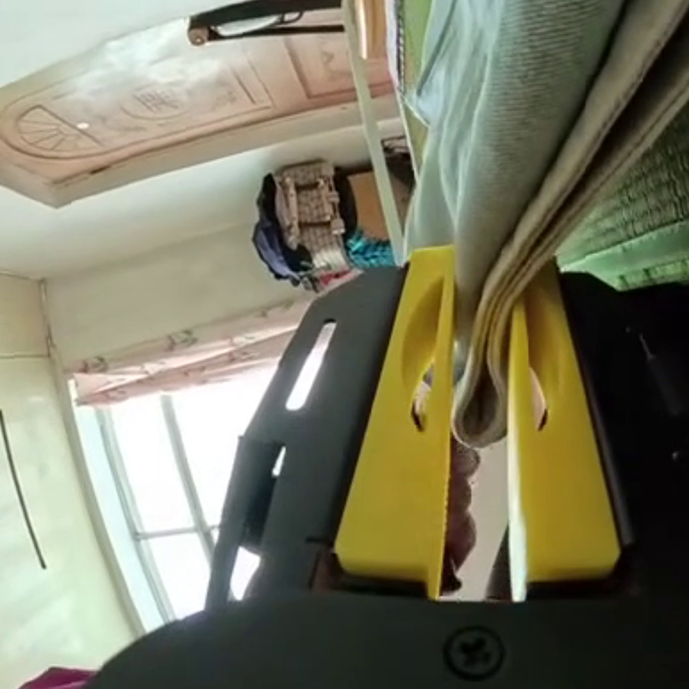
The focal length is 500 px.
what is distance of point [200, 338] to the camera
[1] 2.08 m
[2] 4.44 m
2
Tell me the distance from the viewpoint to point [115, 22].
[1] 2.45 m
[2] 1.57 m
2
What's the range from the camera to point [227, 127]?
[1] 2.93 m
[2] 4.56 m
1
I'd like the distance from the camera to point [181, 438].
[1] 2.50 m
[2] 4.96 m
2
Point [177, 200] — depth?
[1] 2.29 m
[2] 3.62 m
2
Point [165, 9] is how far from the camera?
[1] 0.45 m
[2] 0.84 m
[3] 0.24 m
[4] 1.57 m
4
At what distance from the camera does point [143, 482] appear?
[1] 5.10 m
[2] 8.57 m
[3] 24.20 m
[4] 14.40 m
1
